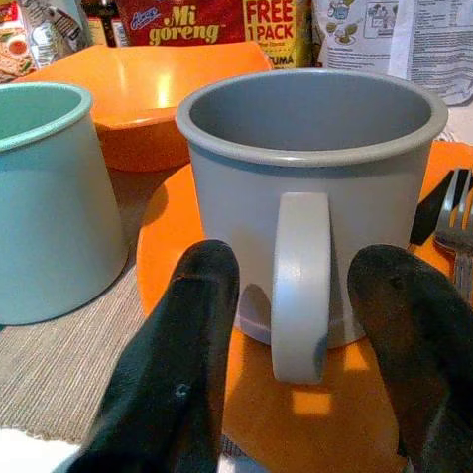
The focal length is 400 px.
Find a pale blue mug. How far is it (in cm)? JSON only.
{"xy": [36, 242], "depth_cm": 14.9}
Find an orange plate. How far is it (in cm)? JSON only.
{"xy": [335, 425], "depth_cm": 11.8}
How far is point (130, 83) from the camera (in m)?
0.335
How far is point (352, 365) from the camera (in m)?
0.135
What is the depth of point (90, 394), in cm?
13.5
